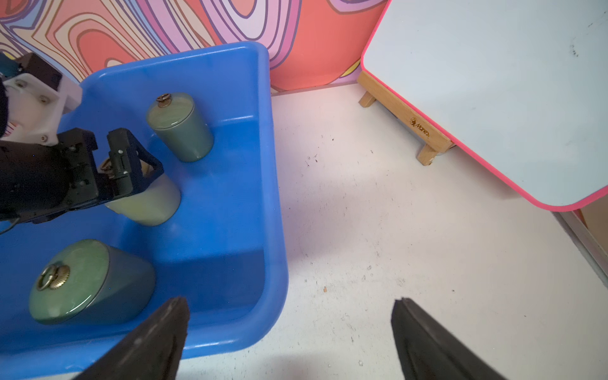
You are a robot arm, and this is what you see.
- how much left or right till im lined up with the grey-green canister @ (180, 128)
- 187 mm to the left
- Along the direction of approach, how far does the grey-green canister @ (180, 128) lie ahead of the tips?
- 288 mm
- Along the gripper's pointing direction, would the dark green canister @ (85, 283) lie beyond a 50 mm advance?
- yes
